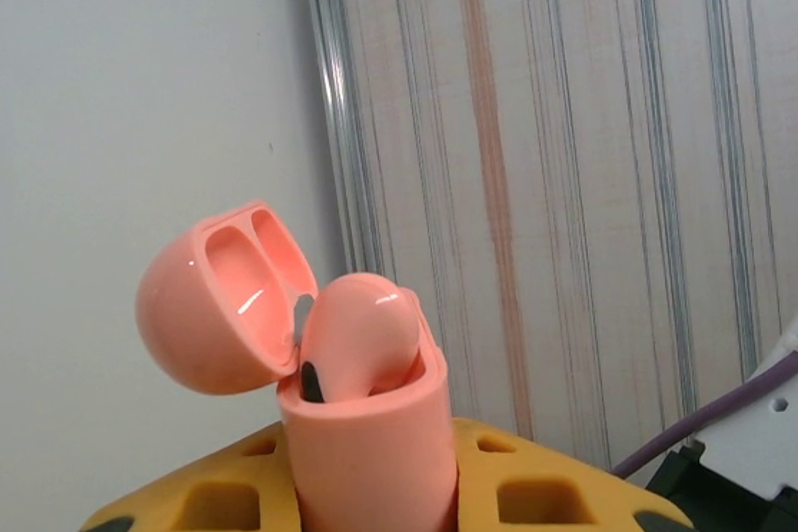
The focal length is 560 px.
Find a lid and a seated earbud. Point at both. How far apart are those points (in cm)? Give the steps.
Lid: pixel (219, 312), depth: about 6.5 cm
Seated earbud: pixel (358, 341), depth: about 6.7 cm
Difference in the image plane: about 1.6 cm
Depth difference = 6.7 - 6.5 = 0.2 cm
Straight-line distance = sqrt(difference in the image plane^2 + depth difference^2) = sqrt(1.6^2 + 0.2^2) = 1.6 cm
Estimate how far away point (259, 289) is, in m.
0.08
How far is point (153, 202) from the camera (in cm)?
70.7
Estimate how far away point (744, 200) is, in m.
0.66
